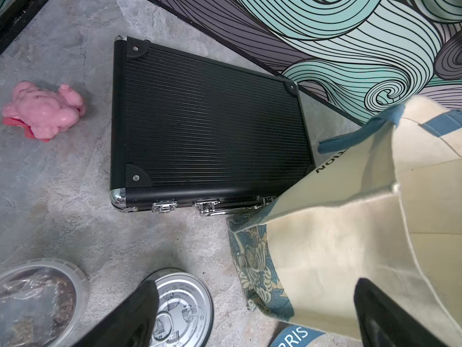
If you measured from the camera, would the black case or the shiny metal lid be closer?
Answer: the shiny metal lid
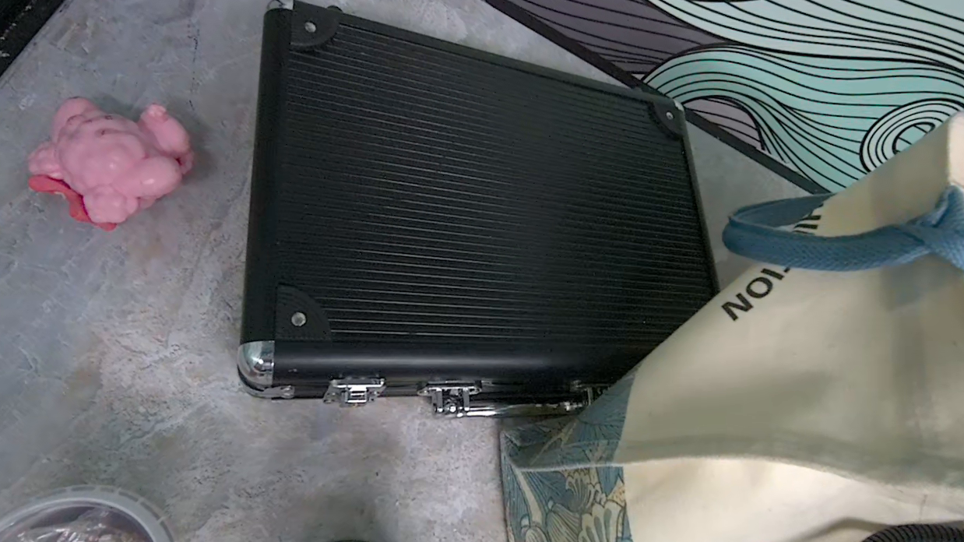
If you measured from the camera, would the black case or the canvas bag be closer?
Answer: the canvas bag
